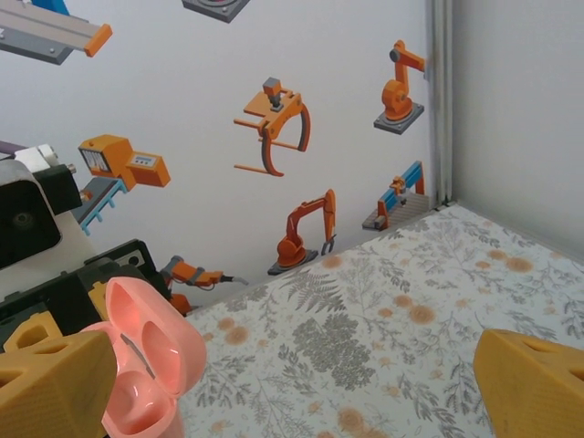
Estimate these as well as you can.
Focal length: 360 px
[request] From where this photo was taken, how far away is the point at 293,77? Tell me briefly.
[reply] The camera is 656 millimetres from the point at 293,77.
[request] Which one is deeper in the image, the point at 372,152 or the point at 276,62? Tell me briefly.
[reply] Probably the point at 372,152.
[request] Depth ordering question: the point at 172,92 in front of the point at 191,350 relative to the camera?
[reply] Nope
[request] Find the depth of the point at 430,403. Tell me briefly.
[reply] Looks like 442 millimetres.
